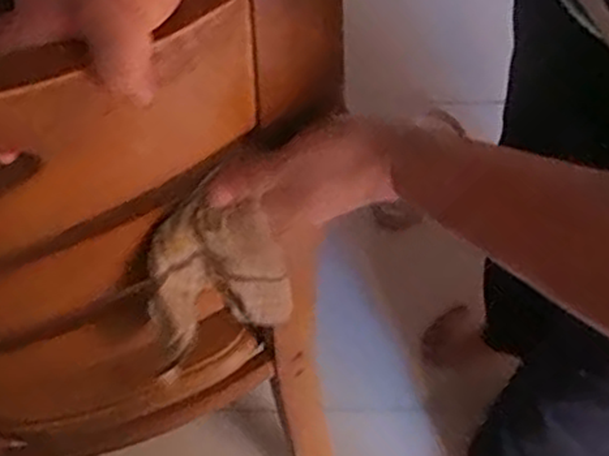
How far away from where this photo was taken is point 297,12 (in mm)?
372

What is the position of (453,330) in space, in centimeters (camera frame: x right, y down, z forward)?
(22.4, 15.5, 118.0)

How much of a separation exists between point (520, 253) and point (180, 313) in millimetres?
209

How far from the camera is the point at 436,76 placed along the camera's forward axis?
4.638 feet

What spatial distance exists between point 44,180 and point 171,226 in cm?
10.6

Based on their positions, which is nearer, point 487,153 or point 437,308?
point 487,153

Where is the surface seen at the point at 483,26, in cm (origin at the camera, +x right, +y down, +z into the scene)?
(31.6, -35.7, 138.5)

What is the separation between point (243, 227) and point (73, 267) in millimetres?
108

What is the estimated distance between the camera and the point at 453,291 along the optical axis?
1195 mm

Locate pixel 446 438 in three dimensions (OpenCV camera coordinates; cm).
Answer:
(20.3, 30.2, 111.7)

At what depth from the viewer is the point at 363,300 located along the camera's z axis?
1201mm

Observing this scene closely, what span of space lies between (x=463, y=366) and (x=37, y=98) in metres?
0.95

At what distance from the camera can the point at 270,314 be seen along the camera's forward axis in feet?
1.66

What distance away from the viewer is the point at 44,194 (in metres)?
0.37

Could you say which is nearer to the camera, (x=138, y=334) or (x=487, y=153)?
(x=487, y=153)

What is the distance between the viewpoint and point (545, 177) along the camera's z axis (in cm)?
40.8

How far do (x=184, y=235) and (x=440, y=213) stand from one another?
14.9cm

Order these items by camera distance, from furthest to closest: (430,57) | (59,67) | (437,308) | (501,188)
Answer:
(430,57) > (437,308) > (501,188) > (59,67)

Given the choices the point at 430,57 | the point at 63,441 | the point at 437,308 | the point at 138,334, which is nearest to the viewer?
the point at 138,334

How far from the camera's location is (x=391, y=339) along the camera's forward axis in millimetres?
1185

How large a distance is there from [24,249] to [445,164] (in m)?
0.23

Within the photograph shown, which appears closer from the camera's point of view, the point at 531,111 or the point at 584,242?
the point at 584,242

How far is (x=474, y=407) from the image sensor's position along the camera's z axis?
1131mm
